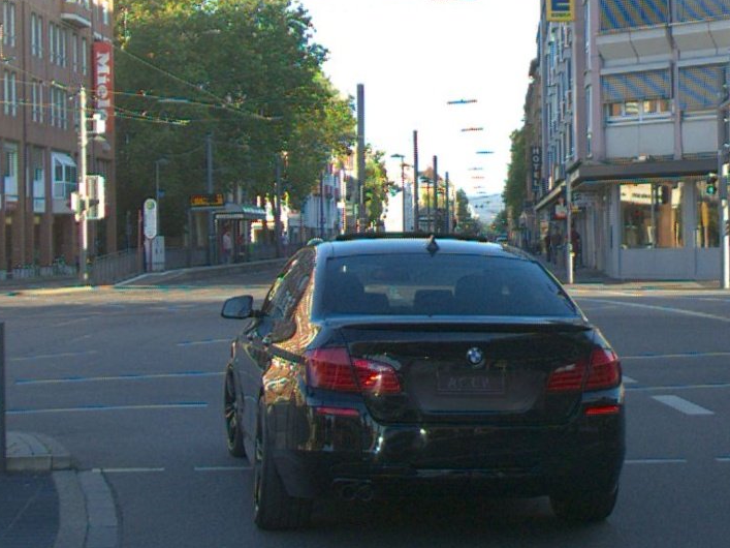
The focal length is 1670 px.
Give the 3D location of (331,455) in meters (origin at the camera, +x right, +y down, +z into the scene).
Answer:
(-0.14, 0.78, 7.61)

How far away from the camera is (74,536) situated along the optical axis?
8.45 m

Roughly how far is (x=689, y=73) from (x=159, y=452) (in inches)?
1708

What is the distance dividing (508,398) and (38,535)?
2.55 metres

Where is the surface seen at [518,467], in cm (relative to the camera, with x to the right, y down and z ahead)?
(70, 84, 757)

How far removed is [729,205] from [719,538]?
1798 inches

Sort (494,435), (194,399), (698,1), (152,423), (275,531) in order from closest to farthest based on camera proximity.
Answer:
(494,435), (275,531), (152,423), (194,399), (698,1)

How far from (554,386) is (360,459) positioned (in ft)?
3.13

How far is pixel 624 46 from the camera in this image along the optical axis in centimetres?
5468

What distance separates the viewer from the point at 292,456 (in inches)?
307

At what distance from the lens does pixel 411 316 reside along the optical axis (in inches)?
301

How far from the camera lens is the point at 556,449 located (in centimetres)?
764

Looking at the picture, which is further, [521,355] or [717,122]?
[717,122]

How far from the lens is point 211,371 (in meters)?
19.1

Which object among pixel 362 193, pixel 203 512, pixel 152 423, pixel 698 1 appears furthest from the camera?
pixel 362 193

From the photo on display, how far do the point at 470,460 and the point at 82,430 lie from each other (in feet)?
21.1

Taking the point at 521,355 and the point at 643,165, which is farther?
the point at 643,165

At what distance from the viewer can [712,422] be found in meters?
13.2

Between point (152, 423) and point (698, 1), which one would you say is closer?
point (152, 423)

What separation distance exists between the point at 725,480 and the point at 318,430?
139 inches

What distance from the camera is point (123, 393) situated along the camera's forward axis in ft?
55.9

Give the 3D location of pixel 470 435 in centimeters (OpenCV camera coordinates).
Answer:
(49, 71, 769)

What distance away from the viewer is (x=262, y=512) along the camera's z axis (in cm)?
912
